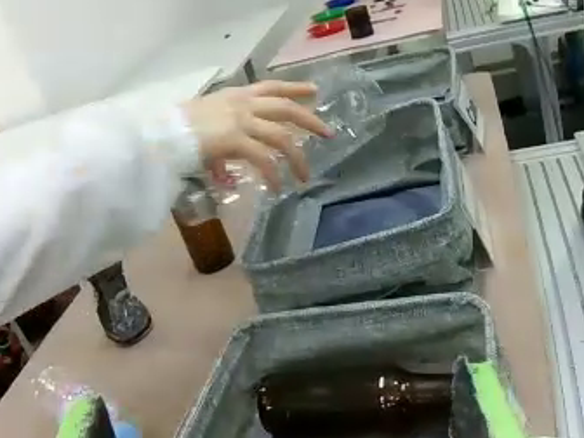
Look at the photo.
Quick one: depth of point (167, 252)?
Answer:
87.7 centimeters
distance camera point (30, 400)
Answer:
65.4 centimeters
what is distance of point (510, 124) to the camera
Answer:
245.8 centimeters
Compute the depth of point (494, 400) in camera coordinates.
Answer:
12.3 centimeters
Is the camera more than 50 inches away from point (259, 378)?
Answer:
no
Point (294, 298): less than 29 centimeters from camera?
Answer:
no
